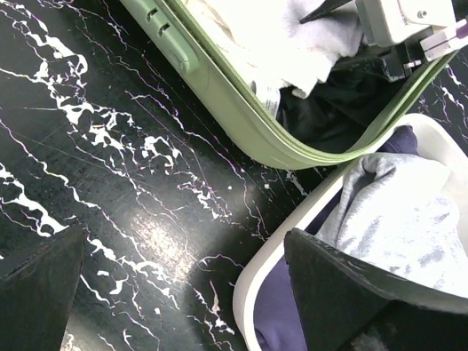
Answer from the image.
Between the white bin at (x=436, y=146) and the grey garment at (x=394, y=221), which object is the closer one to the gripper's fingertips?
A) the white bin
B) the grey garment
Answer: B
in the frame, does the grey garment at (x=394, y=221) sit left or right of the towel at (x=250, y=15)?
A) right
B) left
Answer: A
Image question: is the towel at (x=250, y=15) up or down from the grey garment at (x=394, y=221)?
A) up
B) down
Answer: A
